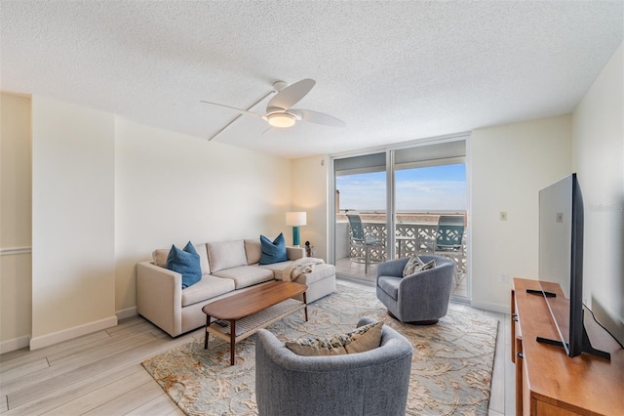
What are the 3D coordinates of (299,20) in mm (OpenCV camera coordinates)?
(-72, -1105, 1482)

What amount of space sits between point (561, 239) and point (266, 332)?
167 centimetres

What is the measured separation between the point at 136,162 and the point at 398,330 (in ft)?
12.3

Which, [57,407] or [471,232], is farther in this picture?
[471,232]

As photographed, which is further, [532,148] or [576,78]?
[532,148]

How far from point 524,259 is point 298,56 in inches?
137

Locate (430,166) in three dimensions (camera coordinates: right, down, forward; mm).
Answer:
(1881, -658, 4000)

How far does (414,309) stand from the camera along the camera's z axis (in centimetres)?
274

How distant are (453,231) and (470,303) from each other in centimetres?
101

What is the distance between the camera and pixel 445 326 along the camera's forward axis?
111 inches

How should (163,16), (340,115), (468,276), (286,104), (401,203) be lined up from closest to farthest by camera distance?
(163,16), (286,104), (340,115), (468,276), (401,203)

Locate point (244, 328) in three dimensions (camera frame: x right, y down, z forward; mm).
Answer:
(-626, 1112, 2326)

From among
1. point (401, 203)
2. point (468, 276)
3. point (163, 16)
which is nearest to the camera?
point (163, 16)

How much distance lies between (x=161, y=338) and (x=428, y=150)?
4.33m

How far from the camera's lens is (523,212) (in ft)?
10.2

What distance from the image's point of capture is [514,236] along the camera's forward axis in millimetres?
3170

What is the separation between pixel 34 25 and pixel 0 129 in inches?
63.1

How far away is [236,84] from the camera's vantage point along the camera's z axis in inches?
87.3

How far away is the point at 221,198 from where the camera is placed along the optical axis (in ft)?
13.7

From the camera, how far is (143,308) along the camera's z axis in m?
3.00

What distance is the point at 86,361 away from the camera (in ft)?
7.21

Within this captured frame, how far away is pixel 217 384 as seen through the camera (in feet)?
6.22
